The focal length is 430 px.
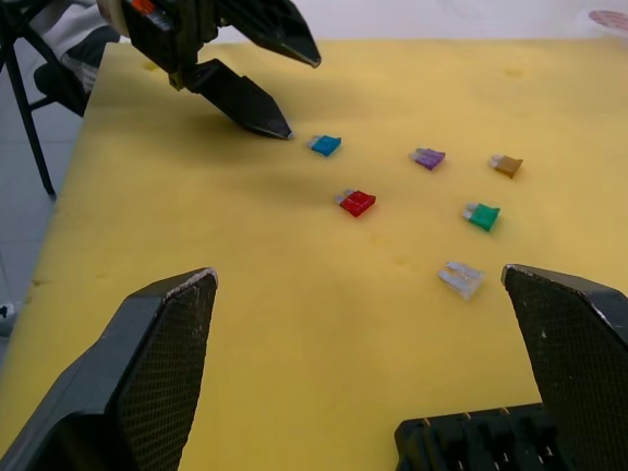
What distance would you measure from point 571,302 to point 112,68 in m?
0.334

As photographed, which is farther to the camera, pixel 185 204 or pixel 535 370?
pixel 185 204

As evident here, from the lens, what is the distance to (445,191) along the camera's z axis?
0.822 ft

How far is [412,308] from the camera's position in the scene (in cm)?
19.1

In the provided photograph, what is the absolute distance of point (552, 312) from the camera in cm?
8.3

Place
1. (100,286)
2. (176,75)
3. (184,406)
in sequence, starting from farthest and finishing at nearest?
1. (176,75)
2. (100,286)
3. (184,406)

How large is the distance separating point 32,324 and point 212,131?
5.78 inches

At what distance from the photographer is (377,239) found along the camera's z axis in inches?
8.62

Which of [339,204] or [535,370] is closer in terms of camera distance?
[535,370]

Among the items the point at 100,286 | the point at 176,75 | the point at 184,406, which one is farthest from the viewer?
the point at 176,75

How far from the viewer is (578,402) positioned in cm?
7.3

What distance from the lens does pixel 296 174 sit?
24.8 centimetres

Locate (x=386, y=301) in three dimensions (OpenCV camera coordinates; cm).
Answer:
(3.2, 3.0, 19.2)

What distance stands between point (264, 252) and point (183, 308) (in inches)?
4.91

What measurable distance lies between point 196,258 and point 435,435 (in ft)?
0.412

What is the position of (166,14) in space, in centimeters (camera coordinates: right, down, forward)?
(-8.0, -11.9, 23.1)

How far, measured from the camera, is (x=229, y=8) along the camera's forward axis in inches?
9.08

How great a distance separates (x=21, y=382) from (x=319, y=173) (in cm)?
17.1

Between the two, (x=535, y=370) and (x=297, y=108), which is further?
(x=297, y=108)

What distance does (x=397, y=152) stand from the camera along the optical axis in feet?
0.896

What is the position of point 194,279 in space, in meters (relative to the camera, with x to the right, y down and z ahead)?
(-0.025, 0.009, 0.091)

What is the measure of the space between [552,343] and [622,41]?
0.566 meters

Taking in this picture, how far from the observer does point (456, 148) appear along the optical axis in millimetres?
282
